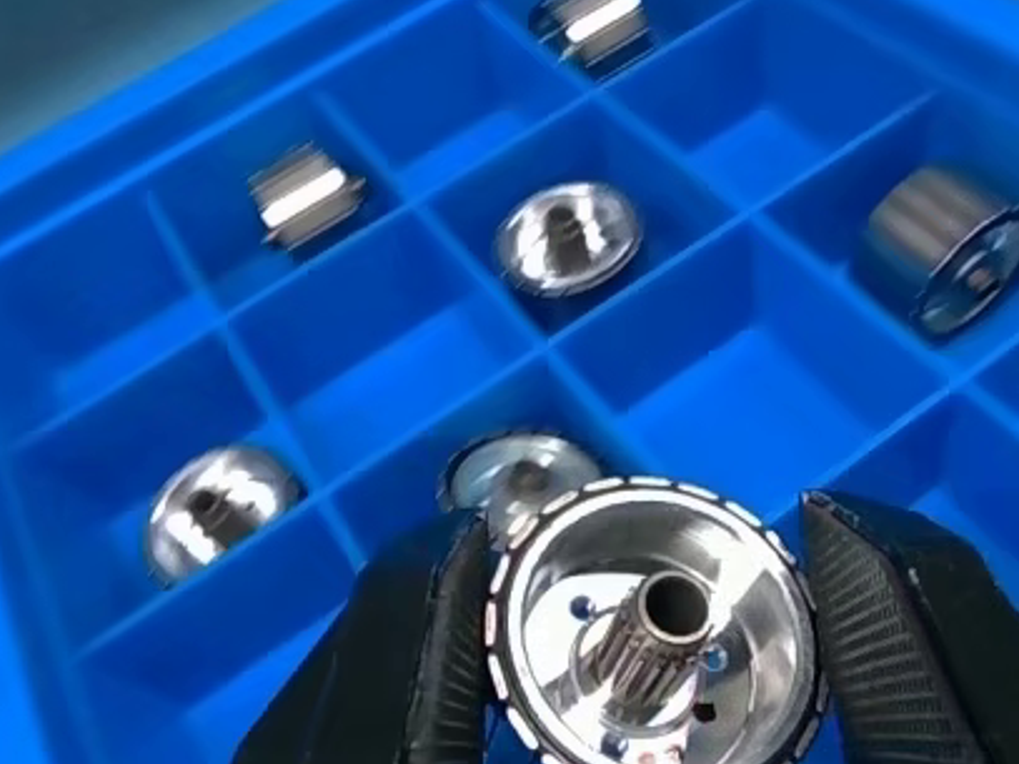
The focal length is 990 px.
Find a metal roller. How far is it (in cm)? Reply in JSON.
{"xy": [945, 246], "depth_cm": 19.2}
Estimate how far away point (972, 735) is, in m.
0.067
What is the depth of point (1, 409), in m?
0.214
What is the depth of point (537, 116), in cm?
27.0
